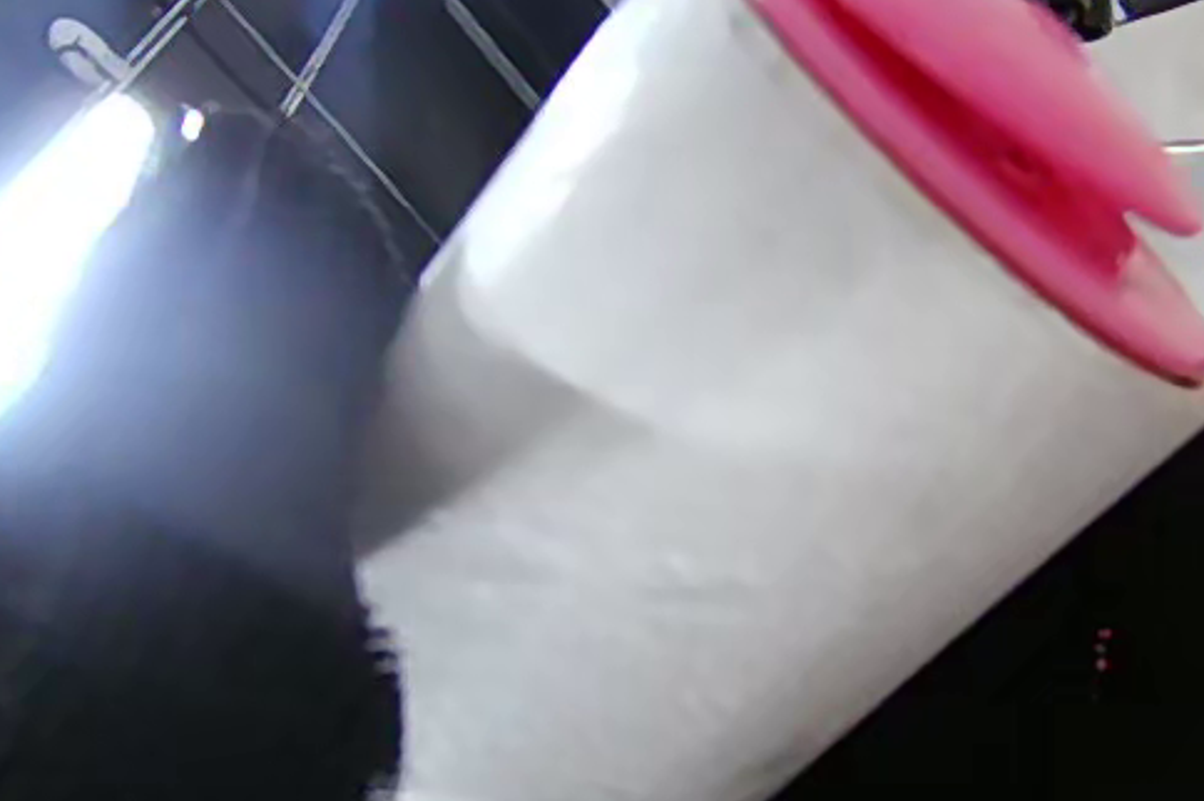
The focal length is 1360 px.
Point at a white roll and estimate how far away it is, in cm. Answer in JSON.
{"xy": [752, 434], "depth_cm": 8.2}
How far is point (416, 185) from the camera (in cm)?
526.9
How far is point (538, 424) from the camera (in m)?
0.085
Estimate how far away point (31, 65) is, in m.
3.655
